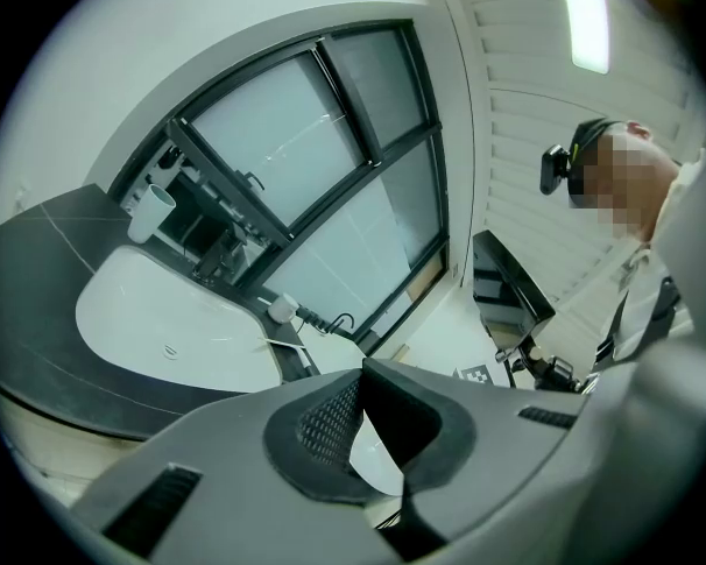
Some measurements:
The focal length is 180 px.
(1) The spot at <403, 309> — depth? A rough figure will do. Reply in plain English.
Solution: From the viewpoint of this photo, the spot at <403, 309> is 2.9 m away.
(2) Can you tell if the spot at <351, 352> is more than 3 m away from the camera?
Solution: nope
(3) What's the camera depth reading for the spot at <382, 373>? A rough figure will do. Reply in plain English.
Solution: The camera depth at the spot at <382, 373> is 0.1 m.
(4) Looking at this photo, what's the depth of the spot at <436, 155>? A rough figure will do. Reply in plain English.
Solution: From the lens, the spot at <436, 155> is about 1.4 m away.
(5) Where along the depth axis is the spot at <269, 177>, counting from the camera? A rough figure will do. Reply in plain English.
Solution: The camera depth at the spot at <269, 177> is 0.8 m.
